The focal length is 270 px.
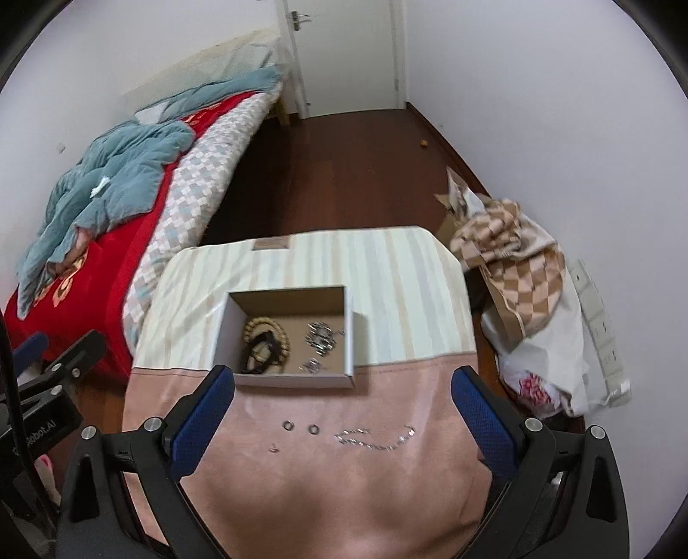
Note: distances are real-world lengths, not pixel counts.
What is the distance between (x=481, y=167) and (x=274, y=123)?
1800 millimetres

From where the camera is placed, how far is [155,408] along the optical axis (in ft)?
1.09

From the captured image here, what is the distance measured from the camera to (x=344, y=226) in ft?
3.76

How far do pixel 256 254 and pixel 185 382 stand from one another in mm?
267

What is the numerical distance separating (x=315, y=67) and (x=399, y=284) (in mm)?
2154

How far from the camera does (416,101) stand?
1.68 meters

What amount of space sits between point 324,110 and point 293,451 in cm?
243.8

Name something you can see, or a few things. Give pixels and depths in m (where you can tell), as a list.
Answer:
- table (344, 495): 0.261 m
- chain (378, 447)
- box (349, 340): 0.302 m

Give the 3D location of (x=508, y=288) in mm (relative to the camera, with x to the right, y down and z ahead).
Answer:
(480, -10, 665)

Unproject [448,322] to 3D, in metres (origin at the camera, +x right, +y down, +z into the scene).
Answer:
(0.158, 0.046, 0.375)

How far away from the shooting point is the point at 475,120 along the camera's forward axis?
981mm

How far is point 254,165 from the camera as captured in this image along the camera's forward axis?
5.140ft

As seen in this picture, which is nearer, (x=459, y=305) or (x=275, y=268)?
(x=459, y=305)

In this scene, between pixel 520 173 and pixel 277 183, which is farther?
pixel 277 183

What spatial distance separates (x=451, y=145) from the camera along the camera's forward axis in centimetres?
135.4

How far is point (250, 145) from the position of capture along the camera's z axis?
1.78 m

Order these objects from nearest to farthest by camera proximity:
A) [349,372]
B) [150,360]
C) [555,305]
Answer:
[349,372]
[150,360]
[555,305]

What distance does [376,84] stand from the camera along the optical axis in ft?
5.67
